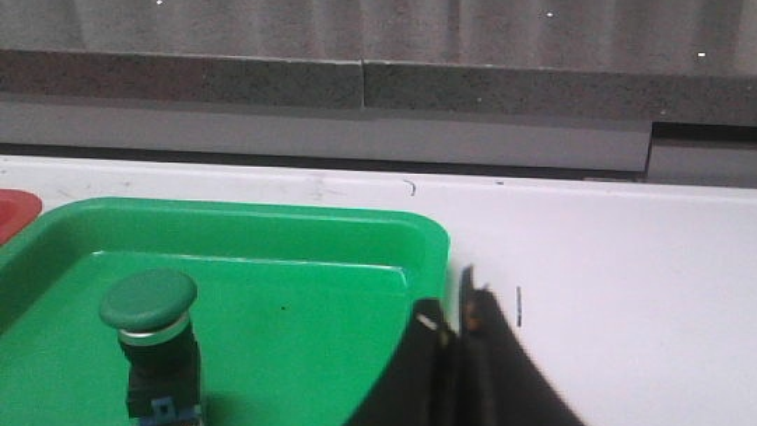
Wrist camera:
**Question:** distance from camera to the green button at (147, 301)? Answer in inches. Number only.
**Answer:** 11.2

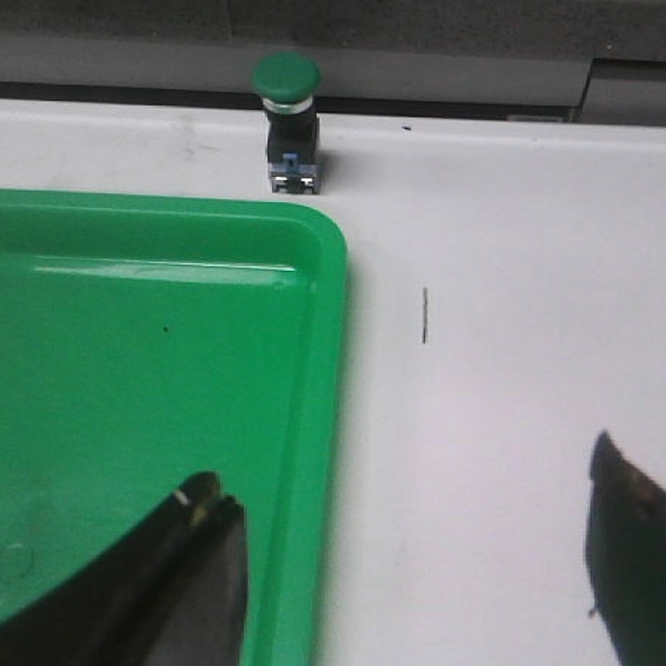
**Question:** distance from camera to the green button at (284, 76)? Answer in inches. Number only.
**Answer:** 15.6

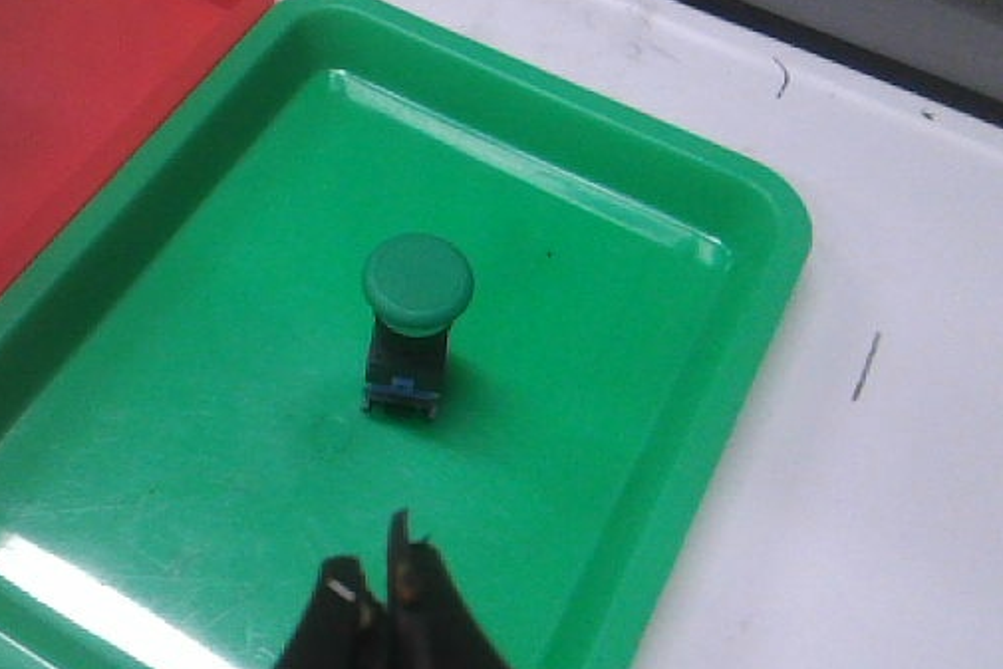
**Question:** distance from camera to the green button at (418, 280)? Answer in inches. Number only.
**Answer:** 12.8

